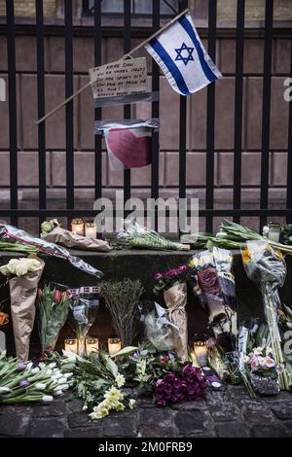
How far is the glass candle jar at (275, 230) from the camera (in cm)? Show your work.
Edges: (274, 222), (274, 241)
Real size: about 15.7 cm
Size in pixels = 241 - 222 = 19 px
Focal length: about 590 px
Depth = focal length * real size / size in pixels = 590 * 15.7 / 19 = 487.5 cm
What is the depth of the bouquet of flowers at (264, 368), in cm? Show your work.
Edges: (258, 347), (270, 395)
Real size: about 33.9 cm
Size in pixels = sqrt((270 - 258)^2 + (395 - 347)^2) = 49 px
Depth = focal length * real size / size in pixels = 590 * 33.9 / 49 = 408.2 cm
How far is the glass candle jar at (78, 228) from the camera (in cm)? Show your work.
Edges: (77, 218), (77, 234)
Real size: about 13.3 cm
Size in pixels = 234 - 218 = 16 px
Depth = focal length * real size / size in pixels = 590 * 13.3 / 16 = 490.4 cm
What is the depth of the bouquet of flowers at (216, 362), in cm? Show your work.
Edges: (209, 338), (225, 381)
Real size: about 33.7 cm
Size in pixels = sqrt((225 - 209)^2 + (381 - 338)^2) = 46 px
Depth = focal length * real size / size in pixels = 590 * 33.7 / 46 = 432.2 cm
